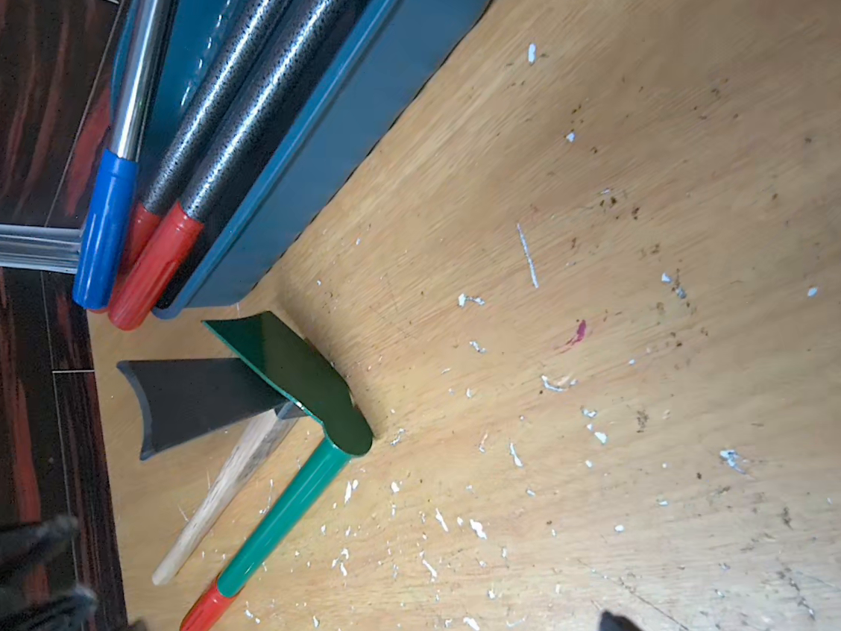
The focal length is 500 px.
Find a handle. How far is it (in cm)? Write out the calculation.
Position in the image: (104, 231)
Endpoints: (88, 310), (119, 157)
Size in pixels = √((119 - 88)² + (310 - 157)²) = 156 px
Real size ≈ 10.8 cm
Distance from the camera = focal length · real size / size in pixels = 500 · 10.8 / 156 = 34.6 cm
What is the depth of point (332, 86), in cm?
23.4
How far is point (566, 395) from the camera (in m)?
0.228
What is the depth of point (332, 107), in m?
0.253
